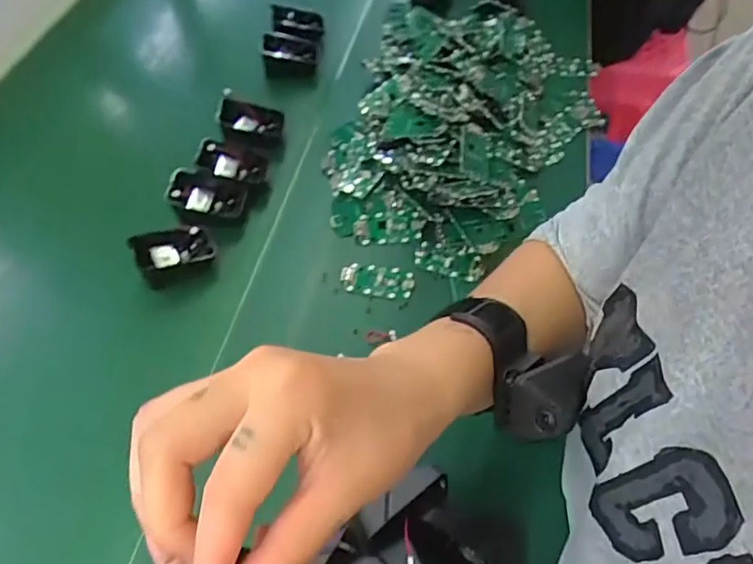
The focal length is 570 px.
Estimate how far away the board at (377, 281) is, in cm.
50.7
